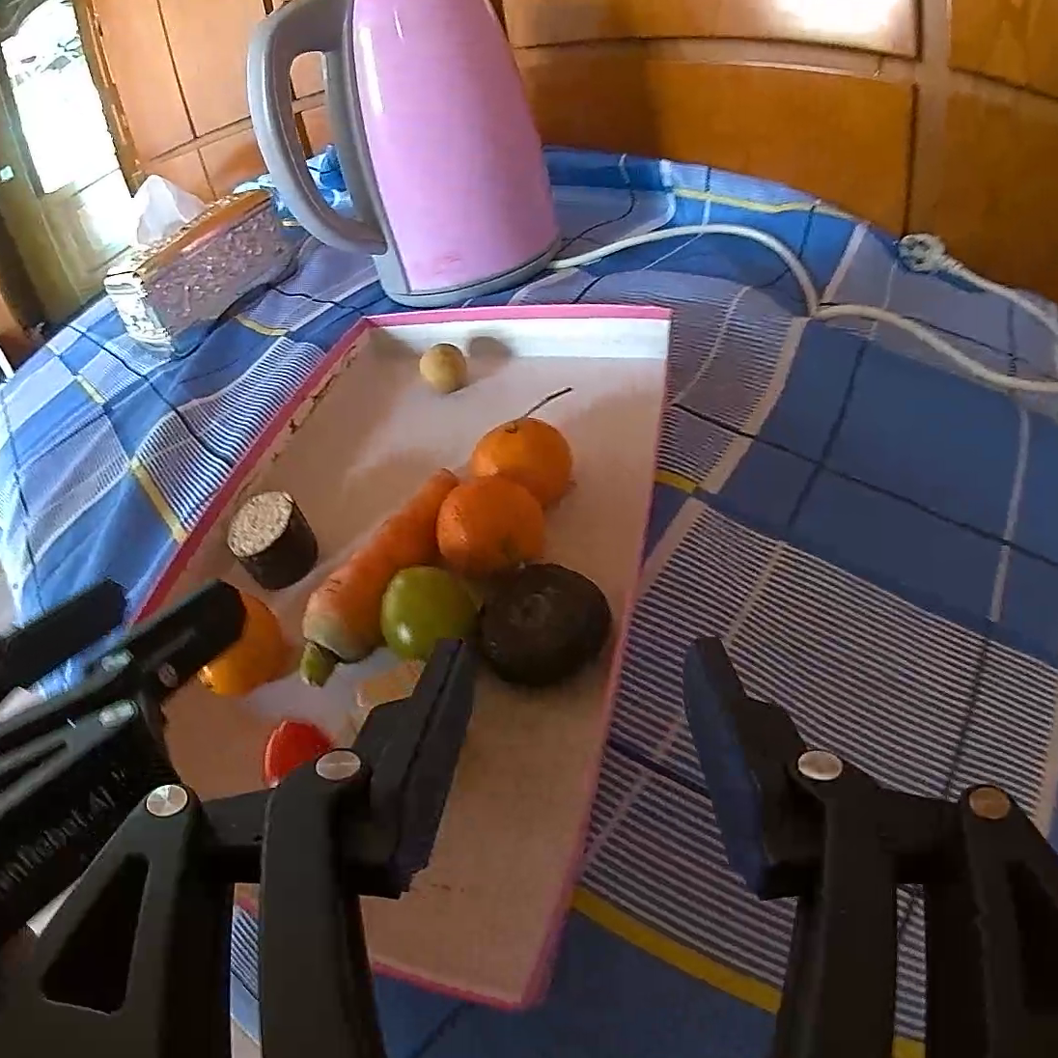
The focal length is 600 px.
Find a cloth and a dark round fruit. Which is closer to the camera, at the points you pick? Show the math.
Cloth: at (877, 587), depth: about 20.2 cm
Dark round fruit: at (543, 618), depth: about 17.8 cm
Compare the depths: 17.8 < 20.2
Closer: dark round fruit
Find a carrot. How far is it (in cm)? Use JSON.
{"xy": [340, 626], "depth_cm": 18.0}
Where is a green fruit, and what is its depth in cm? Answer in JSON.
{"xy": [426, 604], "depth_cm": 17.7}
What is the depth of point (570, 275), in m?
0.382
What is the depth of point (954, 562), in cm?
20.4
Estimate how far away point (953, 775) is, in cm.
14.6
